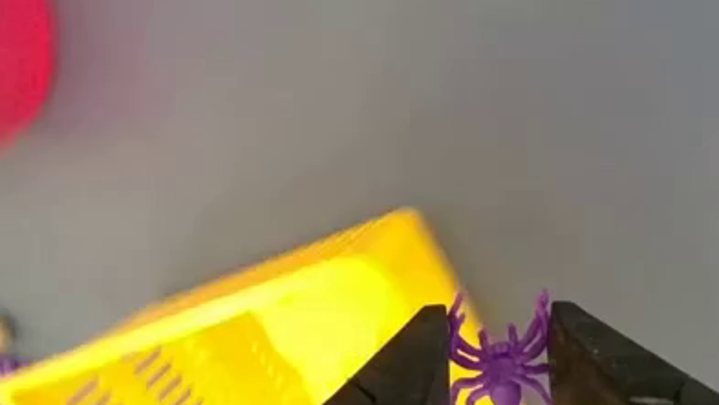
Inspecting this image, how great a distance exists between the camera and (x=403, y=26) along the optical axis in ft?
0.55

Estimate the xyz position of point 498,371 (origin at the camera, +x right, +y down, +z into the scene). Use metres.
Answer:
(0.023, 0.028, 0.098)

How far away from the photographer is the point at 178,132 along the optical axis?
0.695 feet

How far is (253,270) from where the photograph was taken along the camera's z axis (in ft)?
0.70

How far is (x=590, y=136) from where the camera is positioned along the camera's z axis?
0.16 meters

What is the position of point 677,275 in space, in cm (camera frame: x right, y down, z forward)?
(9.3, 2.1, 16.4)

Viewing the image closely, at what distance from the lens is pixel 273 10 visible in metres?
0.18

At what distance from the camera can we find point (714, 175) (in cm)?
15.0

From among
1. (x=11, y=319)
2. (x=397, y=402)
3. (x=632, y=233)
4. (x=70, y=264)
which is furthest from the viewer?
(x=11, y=319)

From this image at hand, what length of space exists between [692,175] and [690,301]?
0.04m

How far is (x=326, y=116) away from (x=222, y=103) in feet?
0.12

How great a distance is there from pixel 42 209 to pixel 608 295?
21.5 cm

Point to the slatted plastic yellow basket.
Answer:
(238, 369)

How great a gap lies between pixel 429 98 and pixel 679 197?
7.5 cm

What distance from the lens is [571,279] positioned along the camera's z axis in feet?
0.58

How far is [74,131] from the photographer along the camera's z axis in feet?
0.75

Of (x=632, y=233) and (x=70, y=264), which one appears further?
(x=70, y=264)

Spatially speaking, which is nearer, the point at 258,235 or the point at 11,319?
the point at 258,235
